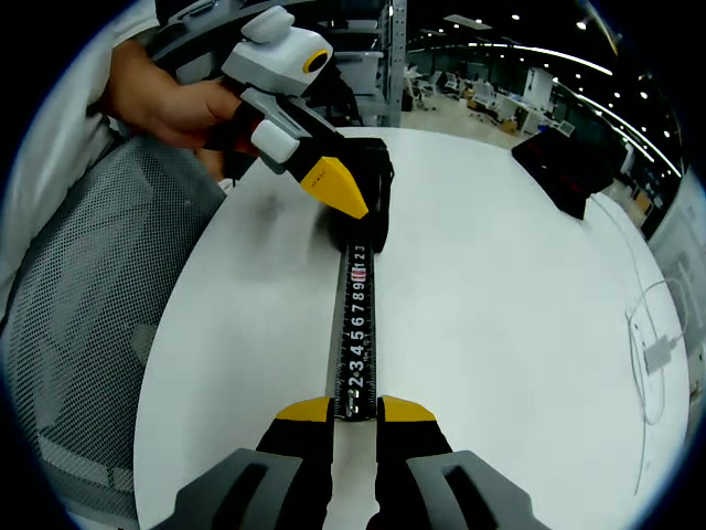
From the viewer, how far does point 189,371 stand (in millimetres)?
140

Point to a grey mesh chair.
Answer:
[89,320]

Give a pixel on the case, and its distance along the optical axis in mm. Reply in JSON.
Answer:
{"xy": [370, 203], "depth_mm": 175}

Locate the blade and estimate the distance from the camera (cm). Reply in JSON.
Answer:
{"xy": [355, 332], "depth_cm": 13.4}

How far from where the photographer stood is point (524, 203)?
27.1 centimetres

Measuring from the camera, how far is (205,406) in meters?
0.126

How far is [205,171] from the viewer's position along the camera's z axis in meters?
0.251

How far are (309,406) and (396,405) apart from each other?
0.125ft

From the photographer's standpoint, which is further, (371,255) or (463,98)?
(463,98)

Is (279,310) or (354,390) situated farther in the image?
(279,310)

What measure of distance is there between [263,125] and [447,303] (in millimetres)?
195

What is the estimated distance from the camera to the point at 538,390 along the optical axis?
0.129 metres

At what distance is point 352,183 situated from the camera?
0.155 m

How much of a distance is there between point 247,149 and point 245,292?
0.140 meters

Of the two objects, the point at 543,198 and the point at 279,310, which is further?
the point at 543,198

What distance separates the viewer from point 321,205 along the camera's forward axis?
249 mm

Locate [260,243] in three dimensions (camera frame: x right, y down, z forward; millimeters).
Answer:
(-94, -38, 217)

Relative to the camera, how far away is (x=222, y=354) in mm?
151

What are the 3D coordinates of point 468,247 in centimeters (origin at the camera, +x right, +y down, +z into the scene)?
(11.2, -3.4, 21.3)

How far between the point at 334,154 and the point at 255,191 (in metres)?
0.161
